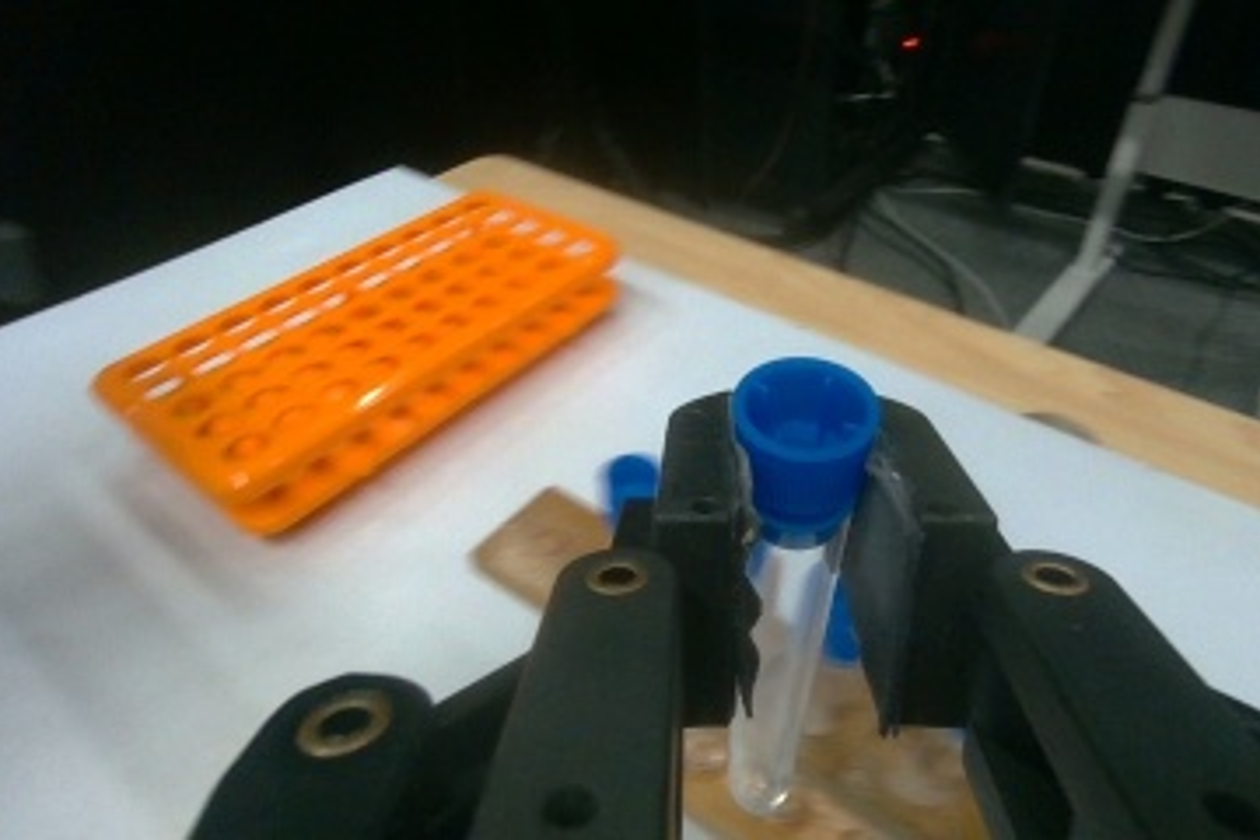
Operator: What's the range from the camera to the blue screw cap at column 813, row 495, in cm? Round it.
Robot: 9 cm.
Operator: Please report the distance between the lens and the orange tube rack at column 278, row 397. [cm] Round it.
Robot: 34 cm.
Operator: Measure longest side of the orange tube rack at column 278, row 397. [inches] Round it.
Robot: 9 in.
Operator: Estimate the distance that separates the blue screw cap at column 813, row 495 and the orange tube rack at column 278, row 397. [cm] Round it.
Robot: 33 cm.
